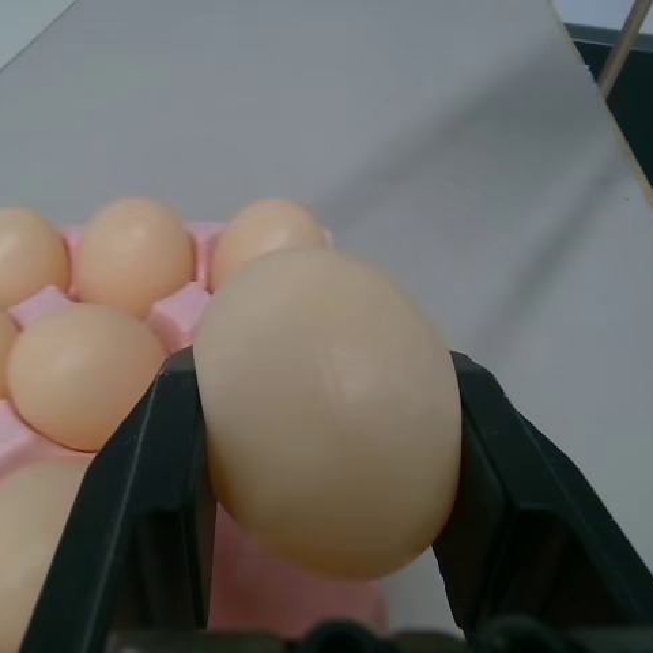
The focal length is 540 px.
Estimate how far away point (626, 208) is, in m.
0.239
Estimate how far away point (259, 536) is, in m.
0.072
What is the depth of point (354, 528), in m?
0.067
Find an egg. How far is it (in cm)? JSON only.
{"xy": [329, 384], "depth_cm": 6.7}
